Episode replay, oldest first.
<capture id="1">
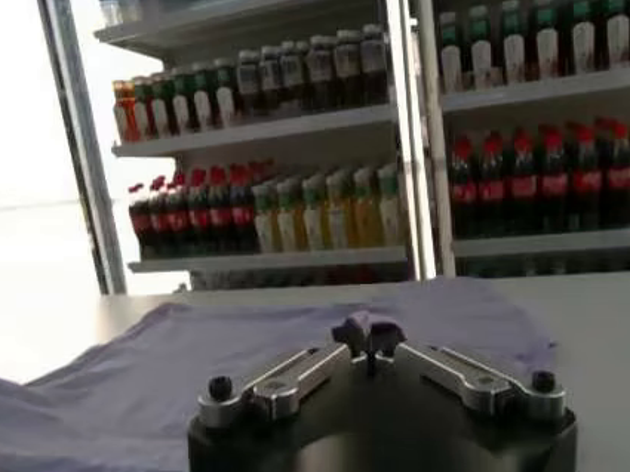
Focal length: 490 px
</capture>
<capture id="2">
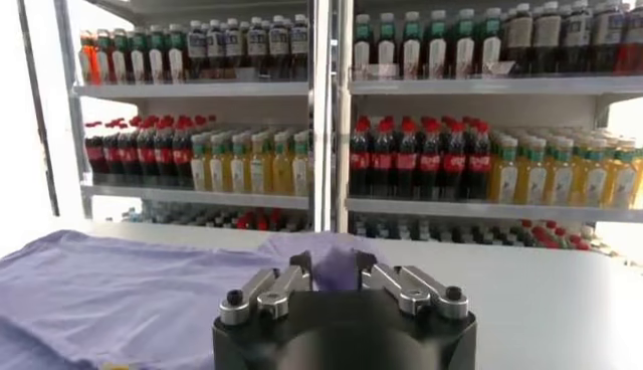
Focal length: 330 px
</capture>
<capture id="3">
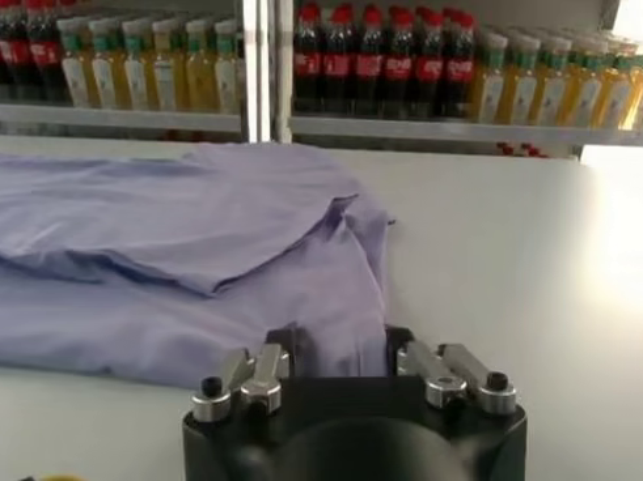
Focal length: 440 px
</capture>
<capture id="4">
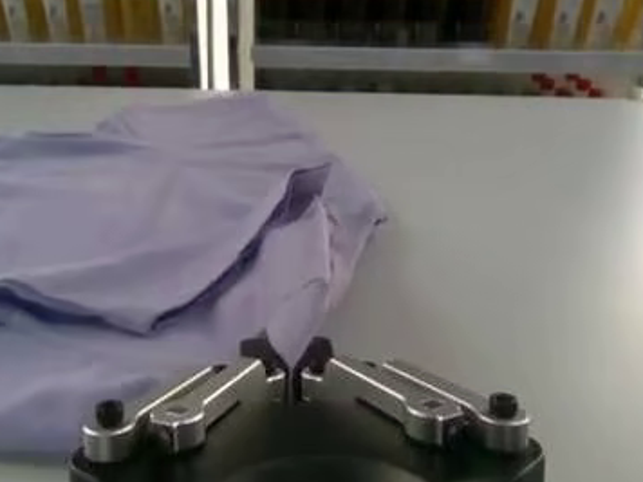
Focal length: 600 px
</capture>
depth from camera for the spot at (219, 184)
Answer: 0.41 meters
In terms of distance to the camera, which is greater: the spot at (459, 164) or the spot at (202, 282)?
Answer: The spot at (459, 164)
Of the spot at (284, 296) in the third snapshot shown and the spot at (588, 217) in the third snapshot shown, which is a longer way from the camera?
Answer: The spot at (588, 217) in the third snapshot shown
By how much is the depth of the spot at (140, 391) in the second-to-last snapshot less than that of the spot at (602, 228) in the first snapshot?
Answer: 0.88 meters
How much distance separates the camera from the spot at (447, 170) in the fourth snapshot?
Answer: 0.46 meters
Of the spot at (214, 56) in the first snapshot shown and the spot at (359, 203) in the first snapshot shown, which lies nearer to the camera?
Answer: The spot at (359, 203) in the first snapshot shown
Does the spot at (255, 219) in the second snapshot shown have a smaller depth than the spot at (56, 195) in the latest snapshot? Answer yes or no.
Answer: No
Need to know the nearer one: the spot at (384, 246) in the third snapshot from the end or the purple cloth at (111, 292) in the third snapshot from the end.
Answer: The purple cloth at (111, 292) in the third snapshot from the end
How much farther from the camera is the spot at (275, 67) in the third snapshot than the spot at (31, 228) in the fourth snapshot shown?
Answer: 0.61 meters
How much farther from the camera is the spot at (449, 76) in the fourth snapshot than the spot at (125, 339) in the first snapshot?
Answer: 0.65 meters
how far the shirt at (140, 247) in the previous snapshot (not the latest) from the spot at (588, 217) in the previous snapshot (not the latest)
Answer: 0.39 meters
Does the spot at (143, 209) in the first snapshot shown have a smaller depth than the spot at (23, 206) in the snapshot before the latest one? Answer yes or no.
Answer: No
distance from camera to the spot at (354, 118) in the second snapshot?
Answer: 1.30 meters
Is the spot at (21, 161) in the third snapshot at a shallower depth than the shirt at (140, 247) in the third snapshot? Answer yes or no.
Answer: No
